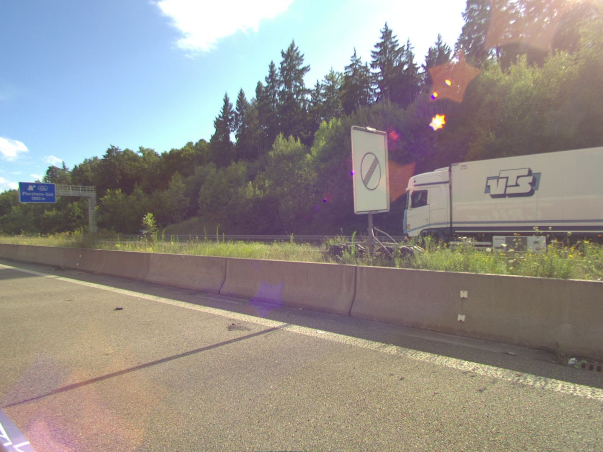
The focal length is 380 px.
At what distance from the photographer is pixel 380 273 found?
6237mm

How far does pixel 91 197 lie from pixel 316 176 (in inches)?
1868

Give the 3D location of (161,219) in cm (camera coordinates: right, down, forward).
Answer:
(-2060, -101, 5464)

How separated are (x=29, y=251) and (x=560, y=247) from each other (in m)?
21.6

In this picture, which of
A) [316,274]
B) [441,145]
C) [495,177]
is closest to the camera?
[316,274]

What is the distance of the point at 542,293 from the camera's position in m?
4.81

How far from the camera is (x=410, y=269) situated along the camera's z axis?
5921mm

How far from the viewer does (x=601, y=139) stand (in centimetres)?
2181

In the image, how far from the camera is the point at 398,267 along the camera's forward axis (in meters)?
6.62

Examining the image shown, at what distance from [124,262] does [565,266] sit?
11.4m

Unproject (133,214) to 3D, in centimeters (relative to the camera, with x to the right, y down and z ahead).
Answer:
(-2550, -178, 5611)

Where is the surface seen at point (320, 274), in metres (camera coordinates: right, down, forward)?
(0.34, 0.88, 6.97)

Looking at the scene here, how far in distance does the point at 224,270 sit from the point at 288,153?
27866mm

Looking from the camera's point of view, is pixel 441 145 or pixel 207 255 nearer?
pixel 207 255

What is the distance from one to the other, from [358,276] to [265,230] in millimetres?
30914

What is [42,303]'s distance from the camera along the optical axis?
7716 millimetres

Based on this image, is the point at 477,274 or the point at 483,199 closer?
the point at 477,274

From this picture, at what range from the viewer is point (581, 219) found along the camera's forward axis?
45.3 ft

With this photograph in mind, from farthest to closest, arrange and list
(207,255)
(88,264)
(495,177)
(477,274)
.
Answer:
(495,177)
(88,264)
(207,255)
(477,274)

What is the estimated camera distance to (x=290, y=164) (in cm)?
3597

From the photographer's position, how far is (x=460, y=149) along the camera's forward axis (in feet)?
97.2

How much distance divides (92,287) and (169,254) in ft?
7.16

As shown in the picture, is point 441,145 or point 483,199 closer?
point 483,199
